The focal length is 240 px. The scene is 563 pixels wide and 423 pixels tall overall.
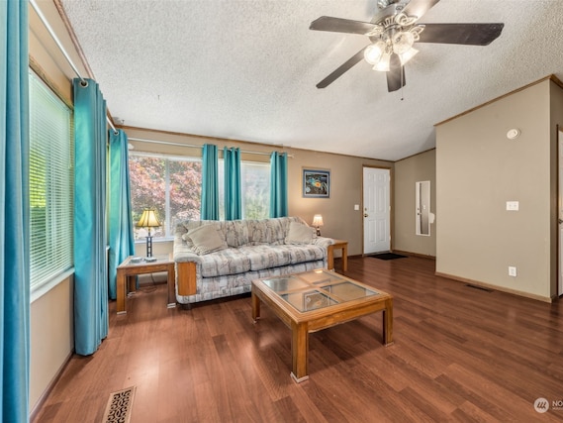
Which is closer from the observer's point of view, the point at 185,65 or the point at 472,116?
the point at 185,65

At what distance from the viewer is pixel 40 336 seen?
4.61ft

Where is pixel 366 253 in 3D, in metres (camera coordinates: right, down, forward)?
(1.95, 0.94, 5.28)

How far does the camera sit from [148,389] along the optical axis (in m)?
1.49

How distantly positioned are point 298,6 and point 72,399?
9.66 feet

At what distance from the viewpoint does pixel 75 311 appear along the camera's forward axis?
1.82m

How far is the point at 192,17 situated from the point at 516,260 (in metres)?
4.25

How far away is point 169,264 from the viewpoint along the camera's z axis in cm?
271

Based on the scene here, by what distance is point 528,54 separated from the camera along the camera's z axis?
7.27 feet

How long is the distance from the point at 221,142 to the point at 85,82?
2.20 meters

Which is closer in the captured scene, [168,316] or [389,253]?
[168,316]

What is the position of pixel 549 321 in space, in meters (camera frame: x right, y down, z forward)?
(2.55, 1.04, 2.13)

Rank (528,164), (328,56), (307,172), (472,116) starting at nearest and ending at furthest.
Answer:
(328,56) < (528,164) < (472,116) < (307,172)

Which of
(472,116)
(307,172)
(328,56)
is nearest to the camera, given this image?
(328,56)

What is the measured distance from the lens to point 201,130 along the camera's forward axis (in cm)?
362

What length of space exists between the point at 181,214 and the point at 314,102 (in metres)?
2.60

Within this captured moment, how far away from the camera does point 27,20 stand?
0.96 m

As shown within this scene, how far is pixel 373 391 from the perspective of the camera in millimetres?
1394

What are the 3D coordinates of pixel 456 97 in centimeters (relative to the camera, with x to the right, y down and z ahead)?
(227, -147, 296)

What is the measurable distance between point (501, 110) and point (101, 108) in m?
4.43

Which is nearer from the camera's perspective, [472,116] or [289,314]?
[289,314]

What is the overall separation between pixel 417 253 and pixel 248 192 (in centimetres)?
388

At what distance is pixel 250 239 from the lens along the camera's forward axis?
3.74 metres
